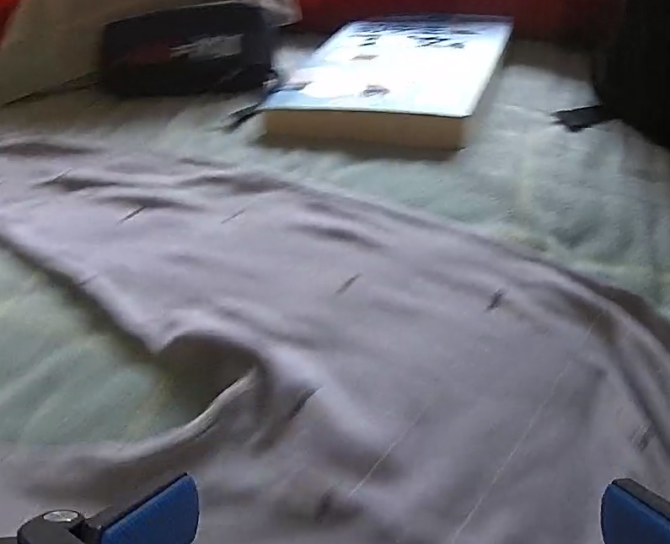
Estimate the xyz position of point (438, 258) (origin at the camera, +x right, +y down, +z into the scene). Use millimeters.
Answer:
(63, -8, 380)

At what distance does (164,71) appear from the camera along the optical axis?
0.635m

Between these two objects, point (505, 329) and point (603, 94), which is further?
point (603, 94)

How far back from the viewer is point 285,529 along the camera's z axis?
251 mm

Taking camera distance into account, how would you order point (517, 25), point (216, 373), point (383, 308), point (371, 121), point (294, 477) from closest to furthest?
point (294, 477)
point (216, 373)
point (383, 308)
point (371, 121)
point (517, 25)

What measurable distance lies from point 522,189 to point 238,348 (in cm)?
23.9

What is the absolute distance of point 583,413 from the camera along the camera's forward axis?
283mm

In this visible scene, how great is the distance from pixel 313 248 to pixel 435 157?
0.140 m

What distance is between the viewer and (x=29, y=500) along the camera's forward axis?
0.276 m

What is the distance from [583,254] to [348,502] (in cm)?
22.9

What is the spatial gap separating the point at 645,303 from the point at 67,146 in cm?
52.8

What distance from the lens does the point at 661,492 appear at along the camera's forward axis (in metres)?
0.240

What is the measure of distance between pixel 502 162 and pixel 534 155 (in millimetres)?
32

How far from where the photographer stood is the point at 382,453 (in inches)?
10.82

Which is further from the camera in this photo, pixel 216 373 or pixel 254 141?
pixel 254 141

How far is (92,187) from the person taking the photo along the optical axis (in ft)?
1.667

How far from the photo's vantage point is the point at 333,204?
441mm

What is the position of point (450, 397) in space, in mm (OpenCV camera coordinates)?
(56, 61, 297)

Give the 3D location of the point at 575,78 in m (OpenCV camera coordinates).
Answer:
(0.239, -0.203, 0.591)

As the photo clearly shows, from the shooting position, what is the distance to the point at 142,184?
49.9cm

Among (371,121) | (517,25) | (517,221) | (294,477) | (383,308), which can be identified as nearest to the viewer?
(294,477)

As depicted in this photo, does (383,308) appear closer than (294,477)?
No

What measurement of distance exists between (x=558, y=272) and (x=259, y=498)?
223 mm
